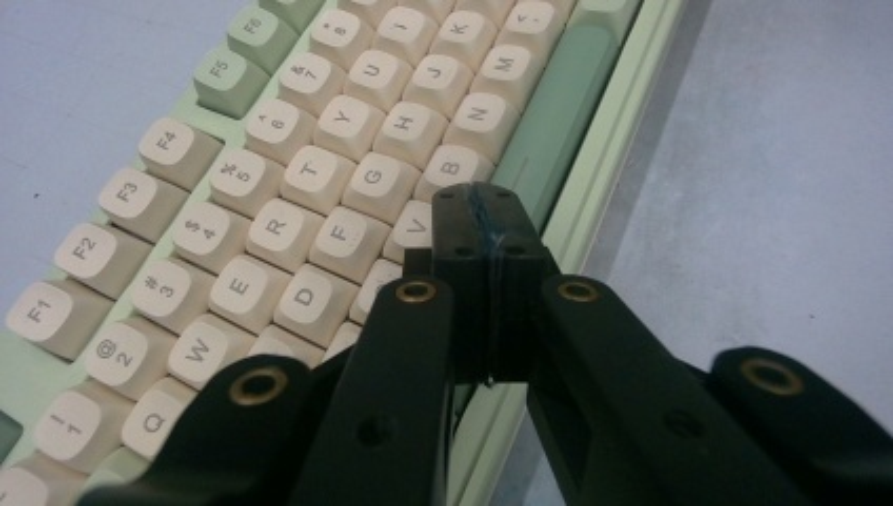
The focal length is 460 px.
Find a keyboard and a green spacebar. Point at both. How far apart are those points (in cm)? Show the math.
Keyboard: at (359, 104), depth: about 13.6 cm
Green spacebar: at (538, 159), depth: about 12.1 cm
Difference in the image plane: about 5.4 cm
Depth difference = 13.6 - 12.1 = 1.5 cm
Distance = sqrt(difference in the image plane^2 + depth difference^2) = sqrt(5.4^2 + 1.5^2) = 5.6 cm
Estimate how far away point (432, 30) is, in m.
0.147
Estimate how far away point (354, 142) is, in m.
0.133
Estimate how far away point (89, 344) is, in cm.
12.5
